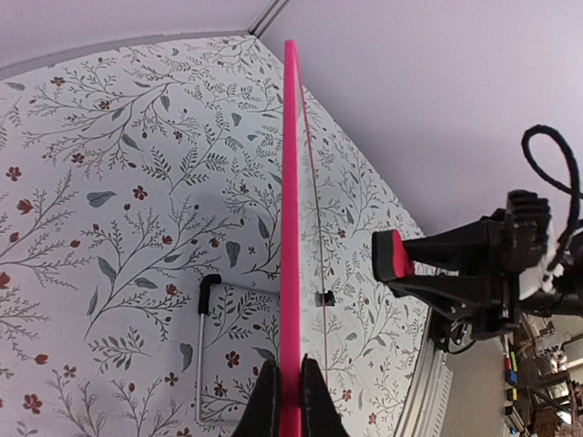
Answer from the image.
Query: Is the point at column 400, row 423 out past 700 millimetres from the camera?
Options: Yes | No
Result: No
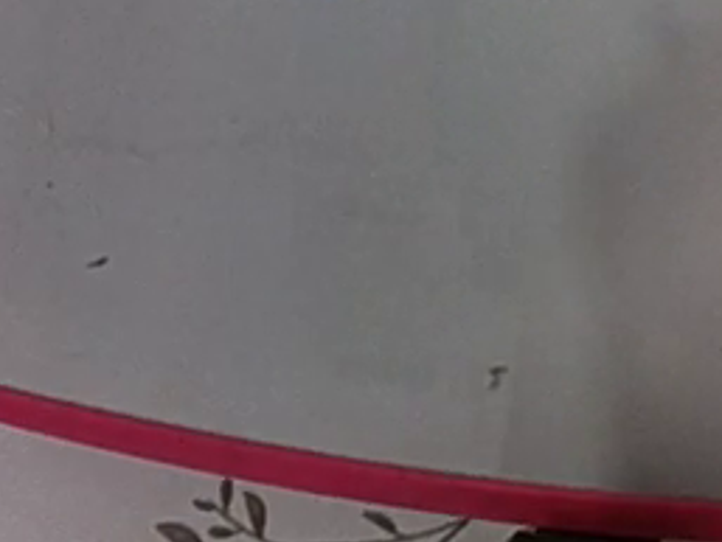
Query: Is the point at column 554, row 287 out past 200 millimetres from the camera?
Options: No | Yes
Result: No
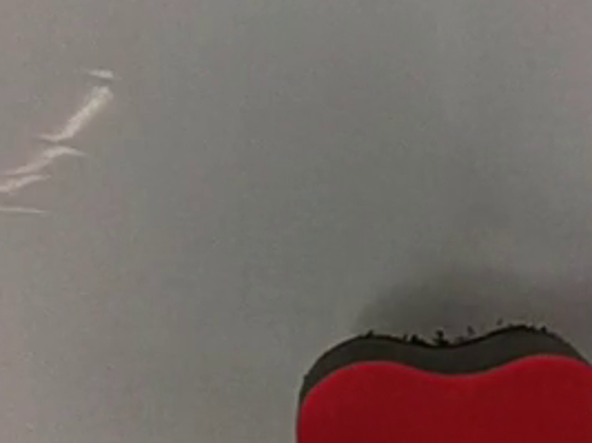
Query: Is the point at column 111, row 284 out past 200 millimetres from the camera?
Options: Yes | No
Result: No
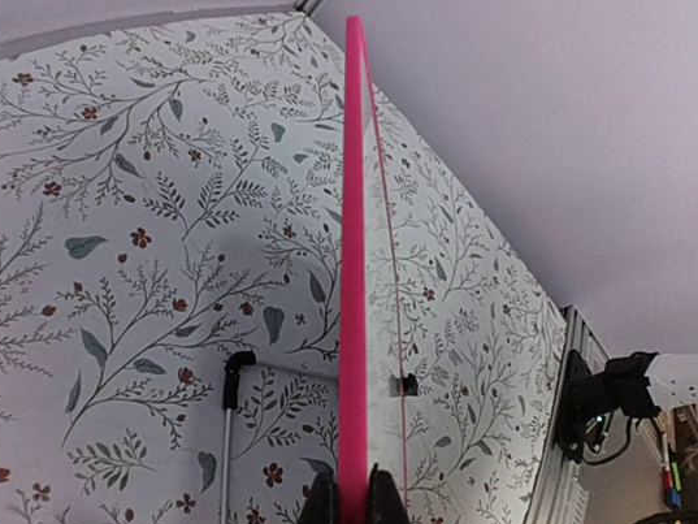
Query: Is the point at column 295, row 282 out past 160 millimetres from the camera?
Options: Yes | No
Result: Yes
